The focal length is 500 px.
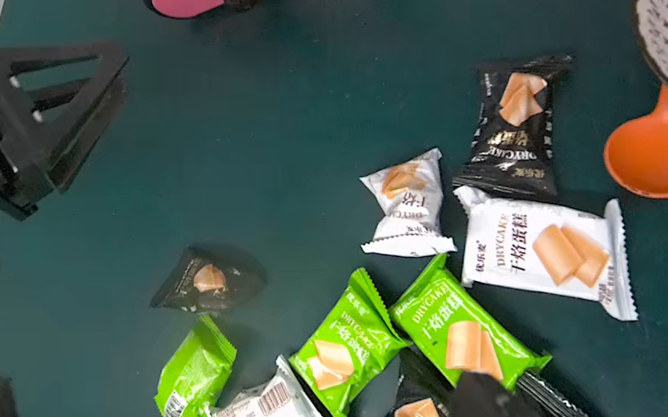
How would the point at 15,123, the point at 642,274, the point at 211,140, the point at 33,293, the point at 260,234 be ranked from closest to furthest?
the point at 15,123, the point at 642,274, the point at 260,234, the point at 211,140, the point at 33,293

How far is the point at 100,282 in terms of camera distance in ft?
1.465

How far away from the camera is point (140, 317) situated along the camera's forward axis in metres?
0.422

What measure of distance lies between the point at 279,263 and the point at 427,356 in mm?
113

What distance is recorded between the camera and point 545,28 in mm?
339

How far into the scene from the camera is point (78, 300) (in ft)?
1.487

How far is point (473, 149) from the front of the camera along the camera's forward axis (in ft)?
1.130

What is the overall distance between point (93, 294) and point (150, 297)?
0.232ft

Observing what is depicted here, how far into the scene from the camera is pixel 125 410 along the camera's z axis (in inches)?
16.35

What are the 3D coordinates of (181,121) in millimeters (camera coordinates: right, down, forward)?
(-139, -73, 438)

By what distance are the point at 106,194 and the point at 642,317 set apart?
1.331ft

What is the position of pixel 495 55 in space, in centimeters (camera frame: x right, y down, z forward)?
(10.0, -9.4, 34.8)

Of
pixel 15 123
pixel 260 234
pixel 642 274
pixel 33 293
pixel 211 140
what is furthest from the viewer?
pixel 33 293

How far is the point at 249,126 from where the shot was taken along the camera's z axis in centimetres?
40.9

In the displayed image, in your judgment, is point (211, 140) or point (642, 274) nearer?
point (642, 274)

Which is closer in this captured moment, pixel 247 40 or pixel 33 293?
pixel 247 40

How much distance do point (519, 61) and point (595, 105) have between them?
0.154 ft

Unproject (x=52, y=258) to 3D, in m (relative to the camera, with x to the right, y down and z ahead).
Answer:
(-0.287, 0.051, 0.478)

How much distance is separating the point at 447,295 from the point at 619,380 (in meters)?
0.084

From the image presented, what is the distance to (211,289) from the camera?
0.388 meters

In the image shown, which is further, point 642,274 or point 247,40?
point 247,40

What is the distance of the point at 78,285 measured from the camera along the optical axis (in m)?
0.457

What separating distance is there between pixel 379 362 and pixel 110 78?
23.0cm
